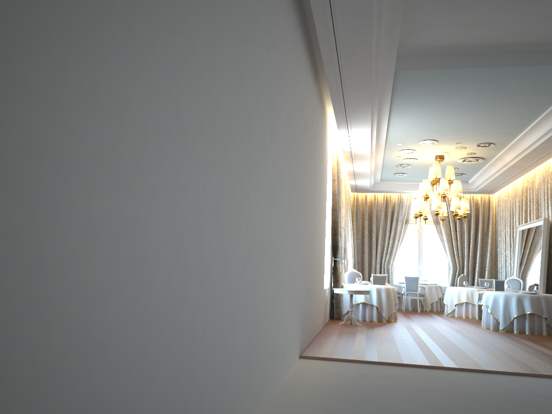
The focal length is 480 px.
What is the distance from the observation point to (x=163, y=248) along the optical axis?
2.11 metres

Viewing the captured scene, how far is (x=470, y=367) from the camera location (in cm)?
609

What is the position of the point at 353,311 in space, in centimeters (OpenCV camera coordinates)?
(184, 249, 1134)

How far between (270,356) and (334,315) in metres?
7.11

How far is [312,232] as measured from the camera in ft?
25.2

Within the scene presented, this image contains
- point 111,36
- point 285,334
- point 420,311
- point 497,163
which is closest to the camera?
point 111,36

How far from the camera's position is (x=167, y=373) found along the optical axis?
218cm

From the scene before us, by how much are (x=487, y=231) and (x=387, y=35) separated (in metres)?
12.6

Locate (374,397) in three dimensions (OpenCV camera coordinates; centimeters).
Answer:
(95, 183, 459)

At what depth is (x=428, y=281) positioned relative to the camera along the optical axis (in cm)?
2339

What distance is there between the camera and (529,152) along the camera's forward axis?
11.0 meters

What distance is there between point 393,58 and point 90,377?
6501mm

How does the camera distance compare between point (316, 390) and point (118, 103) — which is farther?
point (316, 390)

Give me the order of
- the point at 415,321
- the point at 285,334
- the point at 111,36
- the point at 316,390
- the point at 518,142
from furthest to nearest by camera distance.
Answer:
the point at 415,321
the point at 518,142
the point at 285,334
the point at 316,390
the point at 111,36

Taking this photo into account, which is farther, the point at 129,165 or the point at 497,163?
the point at 497,163

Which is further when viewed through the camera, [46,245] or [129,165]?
[129,165]

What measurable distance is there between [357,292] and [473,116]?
430 cm

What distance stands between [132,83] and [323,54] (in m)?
5.08

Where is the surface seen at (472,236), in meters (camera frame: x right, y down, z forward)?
(6.89, 1.05, 16.75)

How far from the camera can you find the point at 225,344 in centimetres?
306

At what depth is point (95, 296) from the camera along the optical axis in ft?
5.23

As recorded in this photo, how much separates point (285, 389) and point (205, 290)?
8.28 feet

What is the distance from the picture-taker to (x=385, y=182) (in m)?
16.6
